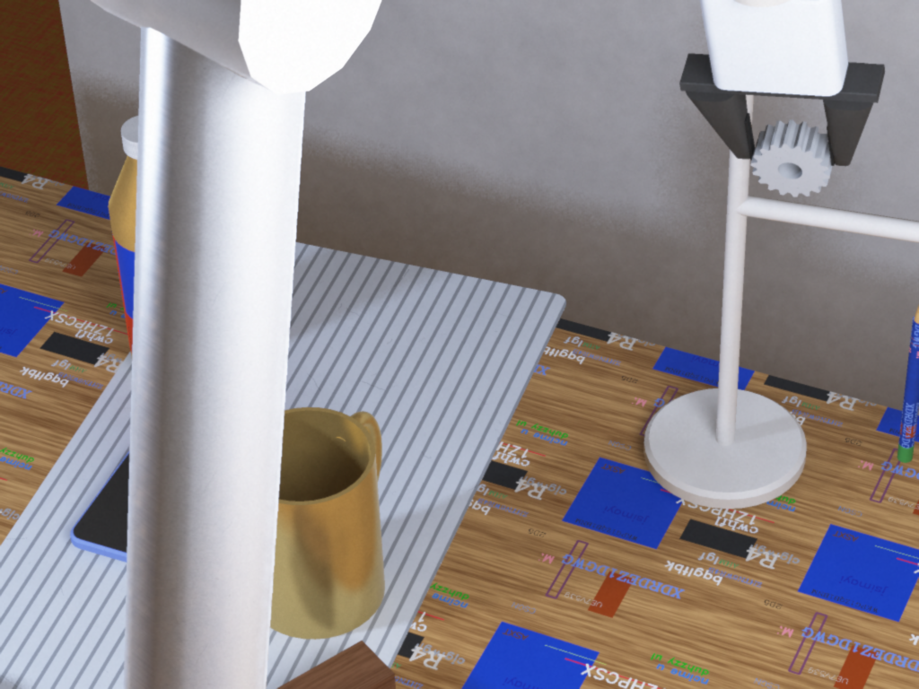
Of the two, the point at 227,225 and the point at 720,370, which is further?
the point at 720,370

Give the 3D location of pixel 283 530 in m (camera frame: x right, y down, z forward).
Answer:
(-0.100, 0.106, 1.449)

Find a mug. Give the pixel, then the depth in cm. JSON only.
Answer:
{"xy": [330, 530], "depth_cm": 145.0}

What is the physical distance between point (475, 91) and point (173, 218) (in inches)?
46.74

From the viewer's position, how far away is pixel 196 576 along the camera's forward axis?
961 millimetres

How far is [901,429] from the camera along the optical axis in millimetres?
1537

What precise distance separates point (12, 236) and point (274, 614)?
0.436m

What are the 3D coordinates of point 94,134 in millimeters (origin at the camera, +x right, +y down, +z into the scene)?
(-326, -188, 2275)

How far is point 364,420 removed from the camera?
4.958 ft

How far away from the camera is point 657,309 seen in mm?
2116

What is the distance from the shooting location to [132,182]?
5.202 ft

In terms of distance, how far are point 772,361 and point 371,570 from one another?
2.251ft

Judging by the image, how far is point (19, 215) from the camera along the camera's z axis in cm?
182.2

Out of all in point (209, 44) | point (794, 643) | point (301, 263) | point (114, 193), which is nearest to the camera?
point (209, 44)

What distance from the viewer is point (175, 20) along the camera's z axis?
832 millimetres

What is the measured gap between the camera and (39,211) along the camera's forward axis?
5.990 feet

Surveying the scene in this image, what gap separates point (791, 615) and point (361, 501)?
0.268 metres

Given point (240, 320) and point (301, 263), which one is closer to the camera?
point (240, 320)
